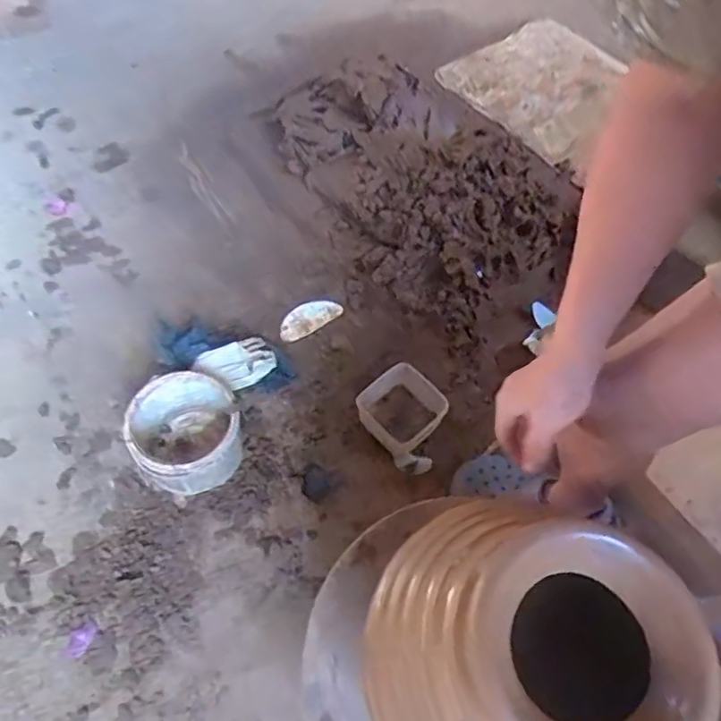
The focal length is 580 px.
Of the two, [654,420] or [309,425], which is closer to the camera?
[654,420]

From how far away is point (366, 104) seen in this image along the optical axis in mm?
1360

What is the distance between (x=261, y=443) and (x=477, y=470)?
39.6 centimetres

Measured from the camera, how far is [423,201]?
3.982ft

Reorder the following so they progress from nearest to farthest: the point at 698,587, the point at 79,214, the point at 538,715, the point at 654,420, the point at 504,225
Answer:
the point at 538,715
the point at 654,420
the point at 698,587
the point at 504,225
the point at 79,214

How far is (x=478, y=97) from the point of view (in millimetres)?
1589

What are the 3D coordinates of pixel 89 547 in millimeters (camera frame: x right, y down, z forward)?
(-451, 312, 961)

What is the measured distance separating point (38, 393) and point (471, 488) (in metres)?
0.850

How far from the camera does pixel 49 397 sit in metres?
1.143

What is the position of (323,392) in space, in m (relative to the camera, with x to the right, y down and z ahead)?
(-0.074, 0.063, 1.143)

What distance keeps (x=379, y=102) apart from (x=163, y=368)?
2.628 ft

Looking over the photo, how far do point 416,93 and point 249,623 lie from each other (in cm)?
122.5

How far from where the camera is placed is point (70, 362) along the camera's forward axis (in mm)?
1185

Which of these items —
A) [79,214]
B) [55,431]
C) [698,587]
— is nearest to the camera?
[698,587]

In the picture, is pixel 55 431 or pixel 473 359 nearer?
pixel 55 431

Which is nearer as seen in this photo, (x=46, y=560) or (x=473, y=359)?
(x=46, y=560)

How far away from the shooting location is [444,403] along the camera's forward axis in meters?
1.084

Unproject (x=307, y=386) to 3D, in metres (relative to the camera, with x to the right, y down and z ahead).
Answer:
(-0.105, 0.052, 1.140)

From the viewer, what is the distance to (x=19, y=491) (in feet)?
3.239

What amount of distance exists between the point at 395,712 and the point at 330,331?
79.3 cm

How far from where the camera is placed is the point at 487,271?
1194mm

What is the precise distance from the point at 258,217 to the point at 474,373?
24.33 inches

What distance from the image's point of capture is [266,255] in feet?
4.162
